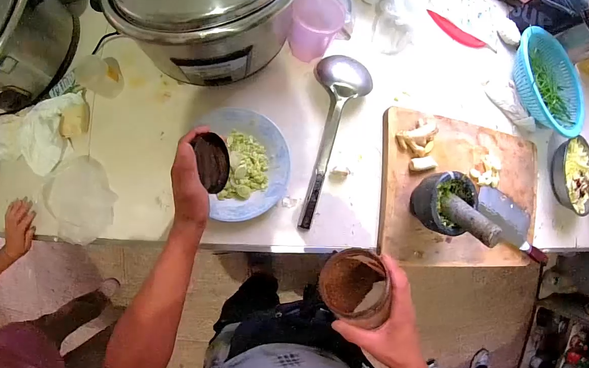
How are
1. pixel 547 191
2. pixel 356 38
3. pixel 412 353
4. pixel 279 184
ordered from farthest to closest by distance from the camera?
pixel 547 191
pixel 356 38
pixel 279 184
pixel 412 353

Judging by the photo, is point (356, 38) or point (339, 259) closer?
point (339, 259)

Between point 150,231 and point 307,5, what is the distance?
0.516 m

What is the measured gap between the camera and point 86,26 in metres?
0.543

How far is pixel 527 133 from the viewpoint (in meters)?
0.706

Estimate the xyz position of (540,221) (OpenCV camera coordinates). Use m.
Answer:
(0.708, 0.073, 0.683)

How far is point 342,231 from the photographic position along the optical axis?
1.960 feet

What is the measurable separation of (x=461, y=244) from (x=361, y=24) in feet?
1.714

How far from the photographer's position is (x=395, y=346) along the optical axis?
12.95 inches

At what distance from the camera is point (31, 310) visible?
128.7 centimetres

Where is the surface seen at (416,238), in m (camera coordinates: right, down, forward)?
(0.249, 0.103, 0.592)

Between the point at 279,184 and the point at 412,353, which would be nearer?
the point at 412,353

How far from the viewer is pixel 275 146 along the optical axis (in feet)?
1.824

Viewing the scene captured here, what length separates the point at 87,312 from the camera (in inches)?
40.89

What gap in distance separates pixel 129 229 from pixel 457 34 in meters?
0.904

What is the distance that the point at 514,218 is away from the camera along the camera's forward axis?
0.630 meters

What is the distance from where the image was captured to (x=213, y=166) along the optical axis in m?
0.439

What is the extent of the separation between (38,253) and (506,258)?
6.717 ft

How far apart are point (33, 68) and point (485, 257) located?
1.084 meters

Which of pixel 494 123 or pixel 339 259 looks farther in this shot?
pixel 494 123

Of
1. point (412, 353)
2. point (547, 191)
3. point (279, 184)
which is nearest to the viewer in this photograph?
point (412, 353)

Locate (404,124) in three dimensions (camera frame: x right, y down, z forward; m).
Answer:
(0.221, -0.124, 0.595)

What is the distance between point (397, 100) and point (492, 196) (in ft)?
1.016
